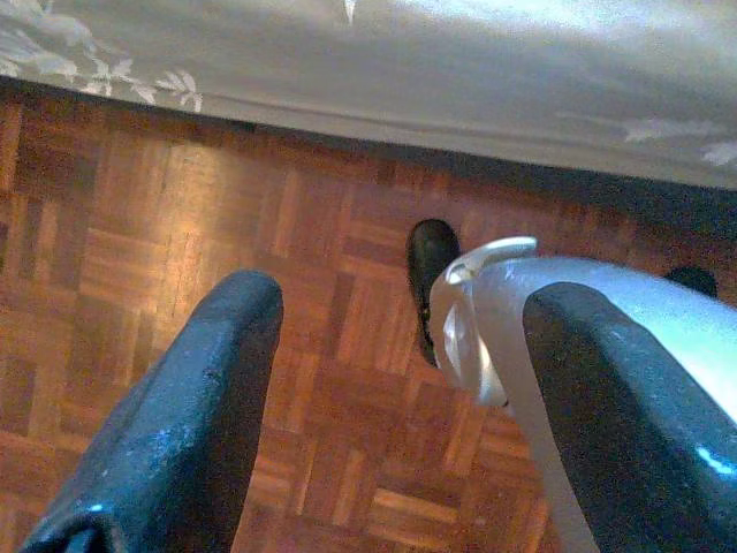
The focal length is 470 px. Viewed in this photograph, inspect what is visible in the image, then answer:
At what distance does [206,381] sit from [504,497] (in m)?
0.76

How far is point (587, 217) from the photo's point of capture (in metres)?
0.64

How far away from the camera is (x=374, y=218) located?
659mm

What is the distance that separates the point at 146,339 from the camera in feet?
2.37

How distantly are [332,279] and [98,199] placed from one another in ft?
1.24

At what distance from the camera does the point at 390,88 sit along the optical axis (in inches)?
11.79

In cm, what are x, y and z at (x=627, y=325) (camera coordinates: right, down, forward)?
(4.3, 0.8, 7.8)

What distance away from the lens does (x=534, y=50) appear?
0.24 m

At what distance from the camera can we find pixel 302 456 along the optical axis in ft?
2.41

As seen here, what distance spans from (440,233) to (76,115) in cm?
56.2

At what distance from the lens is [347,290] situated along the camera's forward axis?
0.68 metres

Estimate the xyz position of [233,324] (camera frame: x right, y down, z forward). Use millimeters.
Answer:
(-23, 7, 76)

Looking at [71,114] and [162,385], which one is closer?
[162,385]

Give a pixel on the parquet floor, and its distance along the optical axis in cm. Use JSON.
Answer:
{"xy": [139, 242], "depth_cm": 69.6}

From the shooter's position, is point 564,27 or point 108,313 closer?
point 564,27

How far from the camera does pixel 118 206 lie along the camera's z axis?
0.69 metres

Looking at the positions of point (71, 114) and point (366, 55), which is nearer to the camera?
point (366, 55)

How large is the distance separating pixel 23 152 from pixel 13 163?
25 millimetres
